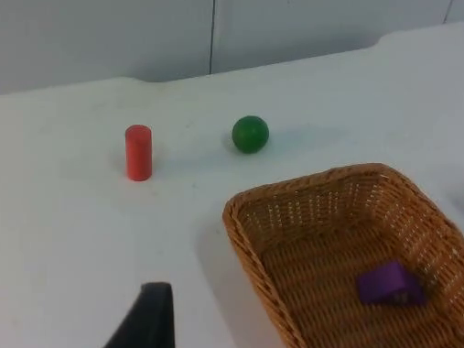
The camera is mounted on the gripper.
Input: If you subtract the horizontal image position of the green ball from that of the purple block at (388, 284), measured from the left edge, is the result positive?
Output: Yes
Input: If the green ball is towed to the left on screen, is it being pulled toward the purple block at (388, 284)?
Output: No
Input: If this picture were rotated 90 degrees counterclockwise, which of the green ball or the purple block at (388, 284) would be further left?
Output: The green ball
